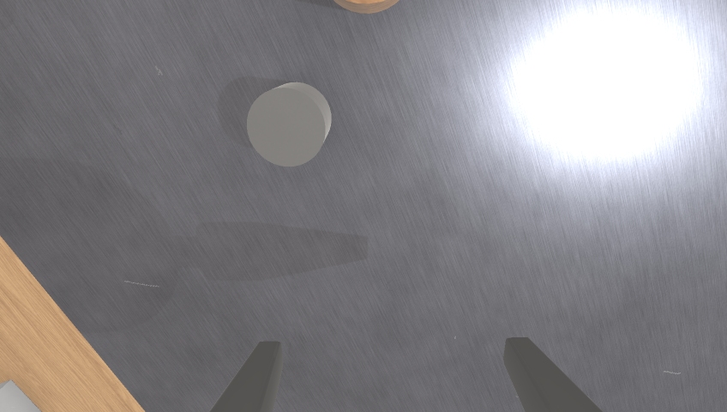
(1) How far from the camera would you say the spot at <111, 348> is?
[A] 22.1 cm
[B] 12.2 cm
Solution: A
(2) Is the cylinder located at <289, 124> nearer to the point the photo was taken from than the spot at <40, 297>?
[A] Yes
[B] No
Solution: A
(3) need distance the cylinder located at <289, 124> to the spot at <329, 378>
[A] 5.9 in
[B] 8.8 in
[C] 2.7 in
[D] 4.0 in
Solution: A
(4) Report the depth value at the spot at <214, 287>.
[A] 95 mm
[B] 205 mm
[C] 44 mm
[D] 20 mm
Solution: B
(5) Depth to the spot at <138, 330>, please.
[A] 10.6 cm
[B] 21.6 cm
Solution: B
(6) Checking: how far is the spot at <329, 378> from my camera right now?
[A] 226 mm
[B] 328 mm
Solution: A
